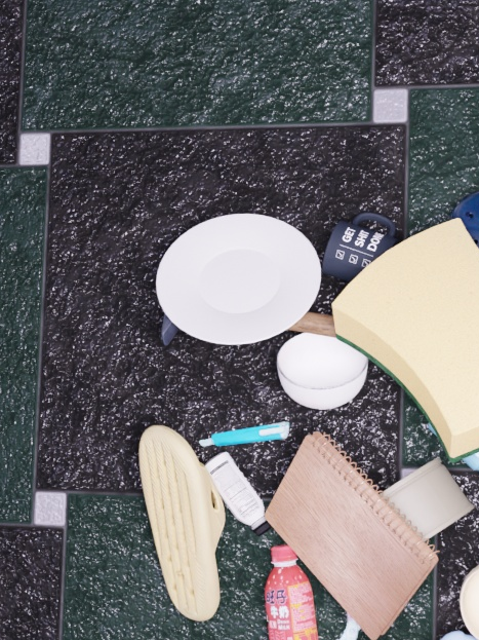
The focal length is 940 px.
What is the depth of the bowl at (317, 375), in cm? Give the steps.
Endpoints: (276, 365), (368, 365)
Real span ≈ 11.7 cm
Span in the image = 368 − 276 = 92 px
Distance = focal length × real span ÷ span in the image = 940 × 11.7 ÷ 92 = 119.5 cm
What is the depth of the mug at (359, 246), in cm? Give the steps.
Endpoints: (322, 272), (388, 219)
Real span ≈ 10.9 cm
Span in the image = √((388 − 322)² + (272 − 219)²) = 85 px
Distance = focal length × real span ÷ span in the image = 940 × 10.9 ÷ 85 = 120.5 cm
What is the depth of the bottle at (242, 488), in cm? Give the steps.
Endpoints: (213, 457), (264, 532)
Real span ≈ 11.7 cm
Span in the image = √((264 − 213)² + (532 − 457)²) = 91 px
Distance = focal length × real span ÷ span in the image = 940 × 11.7 ÷ 91 = 120.9 cm
